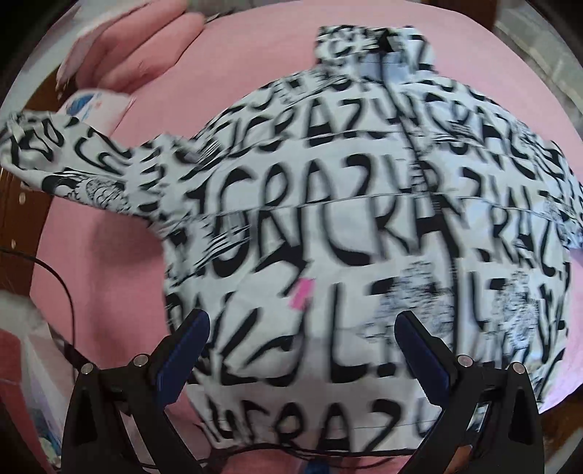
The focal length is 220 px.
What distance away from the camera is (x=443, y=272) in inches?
8.12

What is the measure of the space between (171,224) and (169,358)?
0.29 metres

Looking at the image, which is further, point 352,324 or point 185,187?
point 185,187

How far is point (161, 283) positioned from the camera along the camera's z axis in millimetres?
310

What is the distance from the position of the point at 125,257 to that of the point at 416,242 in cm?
48.7

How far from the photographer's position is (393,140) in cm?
26.6

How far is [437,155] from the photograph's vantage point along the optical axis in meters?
0.24

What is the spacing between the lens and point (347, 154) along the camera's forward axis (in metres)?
0.28

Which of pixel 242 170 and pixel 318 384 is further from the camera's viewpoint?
pixel 242 170

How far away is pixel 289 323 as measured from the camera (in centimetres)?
24.2

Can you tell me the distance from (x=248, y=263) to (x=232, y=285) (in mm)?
34

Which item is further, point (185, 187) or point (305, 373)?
point (185, 187)

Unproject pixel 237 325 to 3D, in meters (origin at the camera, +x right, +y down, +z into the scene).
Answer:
(-0.069, 0.094, 0.252)

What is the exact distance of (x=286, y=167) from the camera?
292 millimetres

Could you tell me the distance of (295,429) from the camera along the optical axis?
20.3cm

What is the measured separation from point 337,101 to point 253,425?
0.49 m

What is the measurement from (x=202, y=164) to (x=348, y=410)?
0.41 meters

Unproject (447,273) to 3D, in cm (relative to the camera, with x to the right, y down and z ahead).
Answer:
(17.3, 2.8, 20.4)

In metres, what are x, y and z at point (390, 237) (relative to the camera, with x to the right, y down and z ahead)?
(0.110, -0.013, 0.236)

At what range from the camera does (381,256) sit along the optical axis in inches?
9.18

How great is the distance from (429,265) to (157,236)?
1.348 feet
